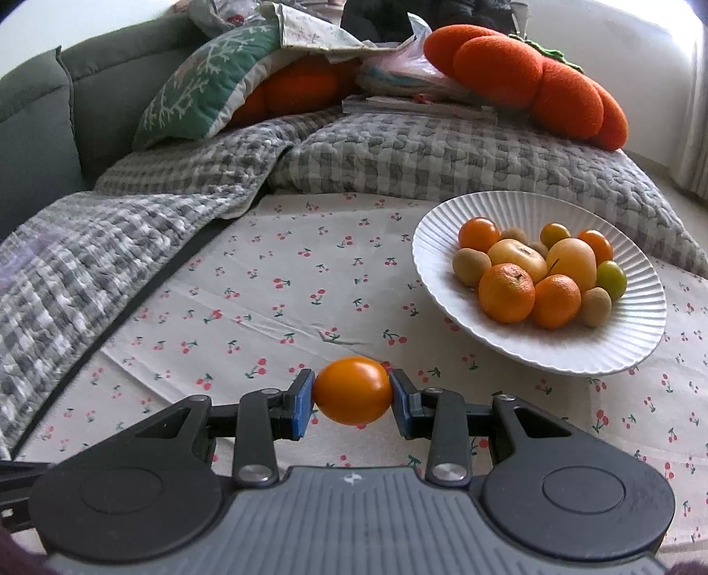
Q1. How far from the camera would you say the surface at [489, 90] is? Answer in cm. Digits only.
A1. 35.2

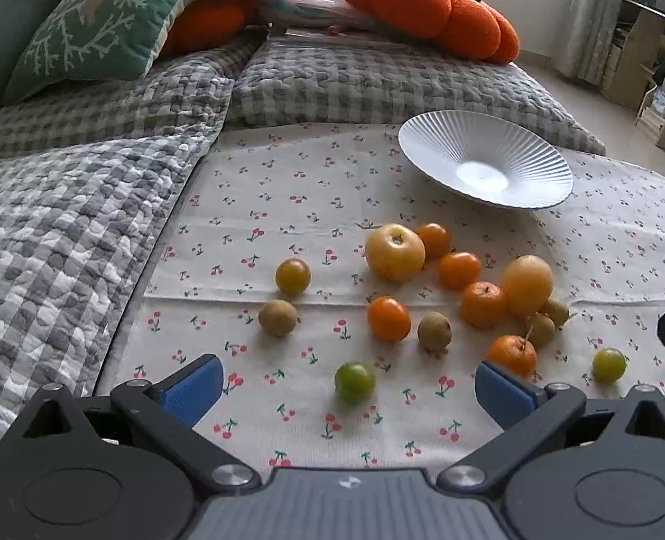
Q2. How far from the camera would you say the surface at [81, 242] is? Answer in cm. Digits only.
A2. 28.7

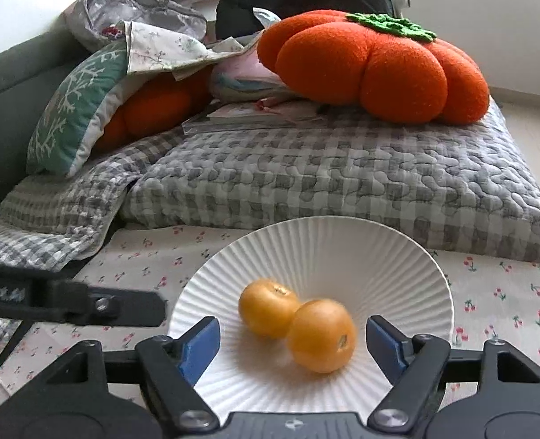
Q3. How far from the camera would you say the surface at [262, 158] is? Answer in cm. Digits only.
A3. 39.5

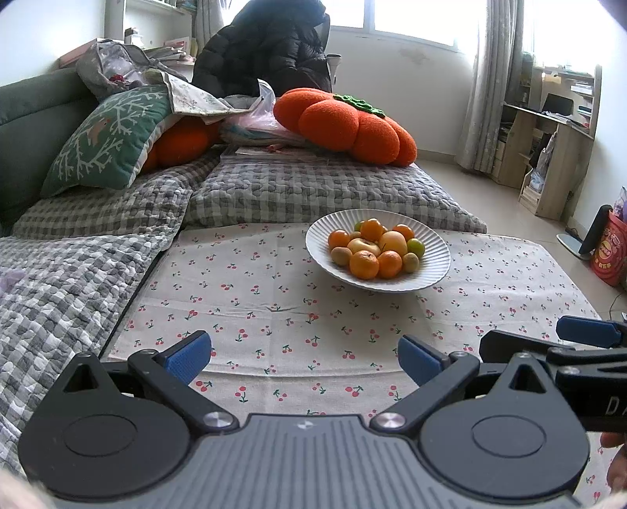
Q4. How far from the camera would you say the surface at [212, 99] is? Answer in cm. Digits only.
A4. 63.3

